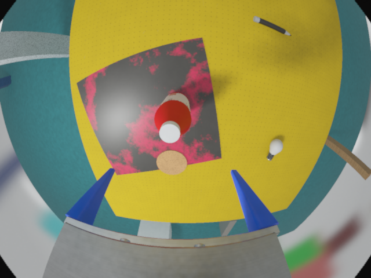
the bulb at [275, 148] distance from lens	15.6 inches.
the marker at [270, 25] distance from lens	9.4 inches.
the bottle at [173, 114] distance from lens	8.5 inches.
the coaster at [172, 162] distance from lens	17.9 inches.
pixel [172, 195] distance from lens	21.4 inches.
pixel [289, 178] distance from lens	20.8 inches.
